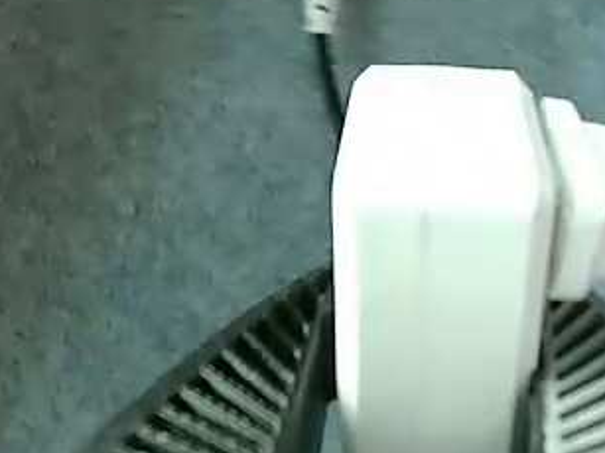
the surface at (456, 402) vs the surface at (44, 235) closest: the surface at (456, 402)
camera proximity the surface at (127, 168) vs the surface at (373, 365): the surface at (373, 365)
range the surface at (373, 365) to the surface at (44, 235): 0.248 m
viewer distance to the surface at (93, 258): 0.325 m
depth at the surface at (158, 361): 0.313 m
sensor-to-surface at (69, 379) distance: 0.336 m
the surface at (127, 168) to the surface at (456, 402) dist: 0.221 m
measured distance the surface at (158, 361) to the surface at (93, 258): 0.043 m
